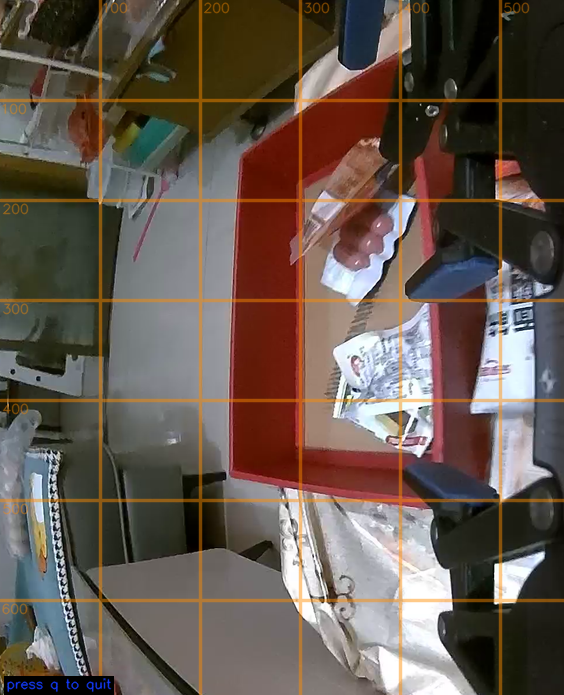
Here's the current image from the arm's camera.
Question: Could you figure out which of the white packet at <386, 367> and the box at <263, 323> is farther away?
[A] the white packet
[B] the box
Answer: [B]

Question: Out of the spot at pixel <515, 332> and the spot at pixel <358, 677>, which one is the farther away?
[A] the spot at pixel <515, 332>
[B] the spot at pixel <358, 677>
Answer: [B]

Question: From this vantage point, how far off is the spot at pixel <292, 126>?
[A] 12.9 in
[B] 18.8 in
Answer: [A]

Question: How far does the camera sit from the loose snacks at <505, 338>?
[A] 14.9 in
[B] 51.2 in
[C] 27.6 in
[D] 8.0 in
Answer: [D]

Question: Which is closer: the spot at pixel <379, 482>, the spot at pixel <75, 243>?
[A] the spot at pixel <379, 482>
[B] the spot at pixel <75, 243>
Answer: [A]

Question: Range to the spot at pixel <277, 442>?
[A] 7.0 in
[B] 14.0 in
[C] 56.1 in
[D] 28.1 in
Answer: [B]

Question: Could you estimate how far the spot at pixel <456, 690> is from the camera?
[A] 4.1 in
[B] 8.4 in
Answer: [B]

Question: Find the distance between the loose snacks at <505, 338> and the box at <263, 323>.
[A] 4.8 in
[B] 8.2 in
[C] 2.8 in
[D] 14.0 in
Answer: [B]

